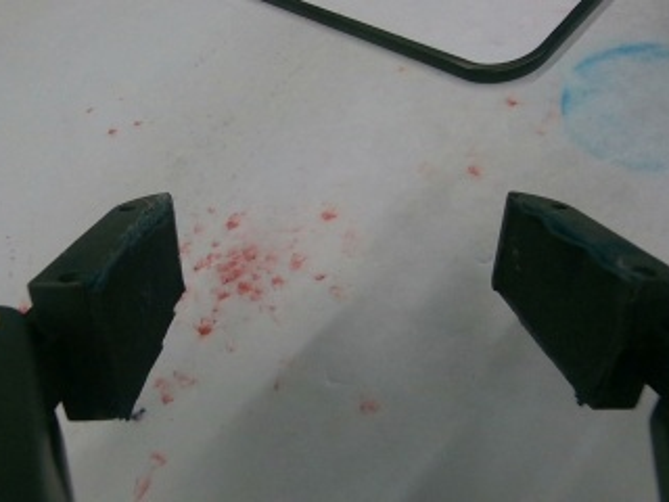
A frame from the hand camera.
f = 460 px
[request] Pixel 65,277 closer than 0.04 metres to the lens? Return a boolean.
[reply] false
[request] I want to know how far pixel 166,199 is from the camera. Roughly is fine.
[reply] approx. 0.10 metres
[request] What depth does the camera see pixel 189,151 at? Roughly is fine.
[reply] approx. 0.17 metres
